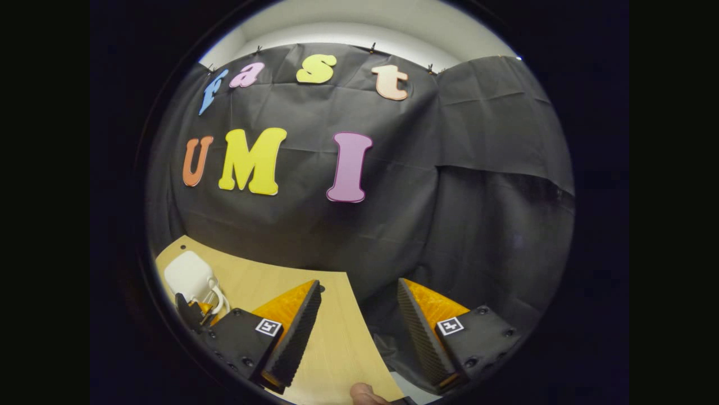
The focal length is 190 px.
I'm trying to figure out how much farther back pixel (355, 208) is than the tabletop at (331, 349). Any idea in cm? 38.9
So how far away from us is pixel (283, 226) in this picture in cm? 74.1
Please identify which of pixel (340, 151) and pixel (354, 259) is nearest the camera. pixel (340, 151)
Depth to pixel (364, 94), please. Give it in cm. 67.0
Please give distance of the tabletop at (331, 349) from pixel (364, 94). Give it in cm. 111.7
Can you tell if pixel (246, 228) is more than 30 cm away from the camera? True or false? true
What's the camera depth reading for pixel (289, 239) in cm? 76.2
